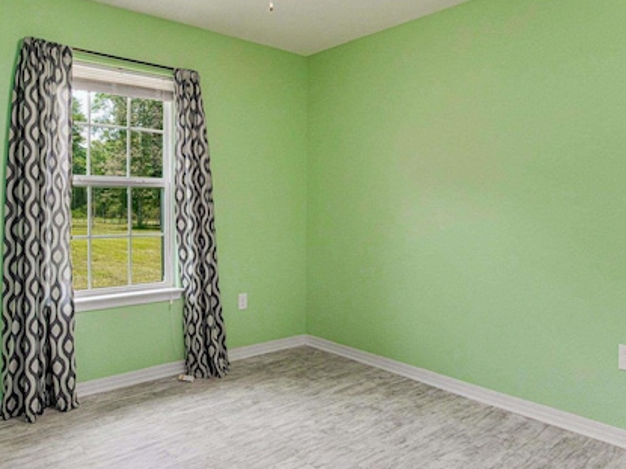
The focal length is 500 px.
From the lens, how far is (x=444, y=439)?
2698mm

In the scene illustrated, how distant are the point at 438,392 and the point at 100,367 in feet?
7.15

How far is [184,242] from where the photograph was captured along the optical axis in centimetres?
351

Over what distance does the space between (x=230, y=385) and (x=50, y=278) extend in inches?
52.8

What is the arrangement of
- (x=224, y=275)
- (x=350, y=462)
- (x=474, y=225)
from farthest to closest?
(x=224, y=275) → (x=474, y=225) → (x=350, y=462)

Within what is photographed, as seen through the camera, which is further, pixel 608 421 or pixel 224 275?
pixel 224 275

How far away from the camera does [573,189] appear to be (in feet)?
9.21

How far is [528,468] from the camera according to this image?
2.44m

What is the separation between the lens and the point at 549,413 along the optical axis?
294cm

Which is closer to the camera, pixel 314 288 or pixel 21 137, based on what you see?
pixel 21 137

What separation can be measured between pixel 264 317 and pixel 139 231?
1271mm

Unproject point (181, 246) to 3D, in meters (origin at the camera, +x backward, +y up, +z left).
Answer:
(-3.52, -0.08, 0.94)

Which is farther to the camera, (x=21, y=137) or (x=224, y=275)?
(x=224, y=275)

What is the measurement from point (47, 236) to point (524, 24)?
303 centimetres

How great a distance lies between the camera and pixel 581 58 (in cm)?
274

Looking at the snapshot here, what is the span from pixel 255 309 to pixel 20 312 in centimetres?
176

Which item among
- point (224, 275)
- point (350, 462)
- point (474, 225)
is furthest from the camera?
point (224, 275)

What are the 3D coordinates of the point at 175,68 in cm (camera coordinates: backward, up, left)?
(-345, 118, 98)

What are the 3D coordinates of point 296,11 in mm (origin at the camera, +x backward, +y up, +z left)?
(-3281, 1497, 116)

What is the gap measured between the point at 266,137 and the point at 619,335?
272cm

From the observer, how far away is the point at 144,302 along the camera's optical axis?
3.39 meters

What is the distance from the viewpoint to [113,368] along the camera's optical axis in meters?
3.27

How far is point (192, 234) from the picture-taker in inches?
138
